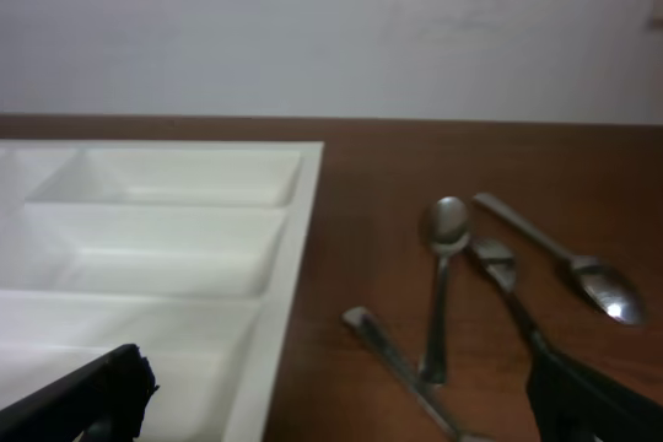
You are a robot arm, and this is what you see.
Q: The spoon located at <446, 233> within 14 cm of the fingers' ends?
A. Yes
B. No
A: B. No
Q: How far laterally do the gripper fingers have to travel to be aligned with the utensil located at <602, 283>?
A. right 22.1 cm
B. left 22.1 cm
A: A. right 22.1 cm
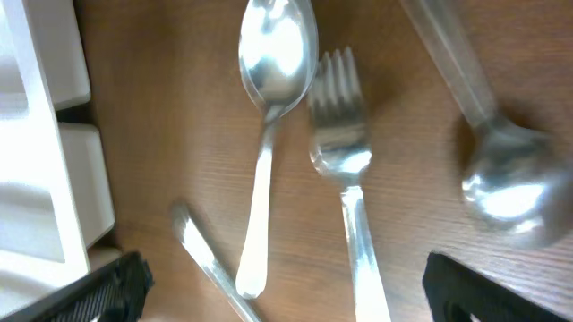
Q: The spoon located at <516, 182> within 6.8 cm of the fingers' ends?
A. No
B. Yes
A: A. No
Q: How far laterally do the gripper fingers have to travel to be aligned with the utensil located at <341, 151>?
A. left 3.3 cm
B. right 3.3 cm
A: B. right 3.3 cm
